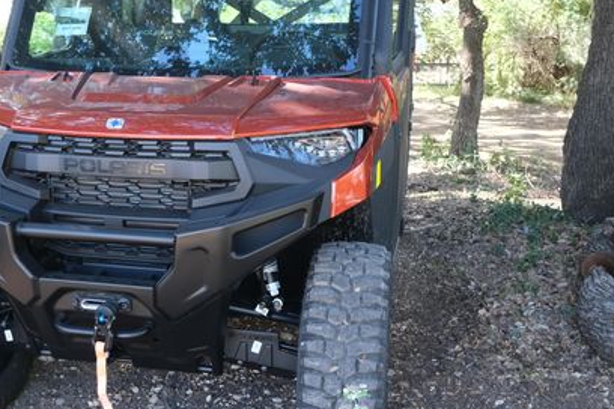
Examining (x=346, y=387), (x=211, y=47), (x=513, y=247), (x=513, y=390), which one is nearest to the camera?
(x=346, y=387)

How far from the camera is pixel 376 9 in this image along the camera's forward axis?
3502 millimetres

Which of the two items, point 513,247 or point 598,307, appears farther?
point 513,247

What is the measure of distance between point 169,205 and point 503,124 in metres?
17.7

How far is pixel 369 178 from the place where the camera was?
9.92ft

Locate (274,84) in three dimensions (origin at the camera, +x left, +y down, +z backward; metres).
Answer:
(0.13, -0.46, -3.23)

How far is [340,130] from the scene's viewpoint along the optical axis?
3012 millimetres

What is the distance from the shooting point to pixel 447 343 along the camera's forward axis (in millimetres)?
4761

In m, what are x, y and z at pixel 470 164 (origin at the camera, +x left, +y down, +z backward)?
(-1.96, -0.47, -10.26)

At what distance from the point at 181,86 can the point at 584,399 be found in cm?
255

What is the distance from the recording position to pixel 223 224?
2.81 metres

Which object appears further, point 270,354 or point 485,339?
point 485,339

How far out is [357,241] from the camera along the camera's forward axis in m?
3.33

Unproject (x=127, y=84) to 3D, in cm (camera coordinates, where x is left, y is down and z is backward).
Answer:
(71, -47, -325)

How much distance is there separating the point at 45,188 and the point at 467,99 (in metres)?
10.0

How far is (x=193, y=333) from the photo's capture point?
123 inches

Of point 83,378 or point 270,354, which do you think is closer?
point 270,354

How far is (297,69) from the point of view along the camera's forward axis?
346cm

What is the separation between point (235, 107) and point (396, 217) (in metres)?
1.46

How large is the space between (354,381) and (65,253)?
117 cm

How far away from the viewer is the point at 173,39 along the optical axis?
11.8 ft

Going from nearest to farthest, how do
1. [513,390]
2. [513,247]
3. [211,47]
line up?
[211,47] < [513,390] < [513,247]

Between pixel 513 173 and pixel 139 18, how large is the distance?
699 cm
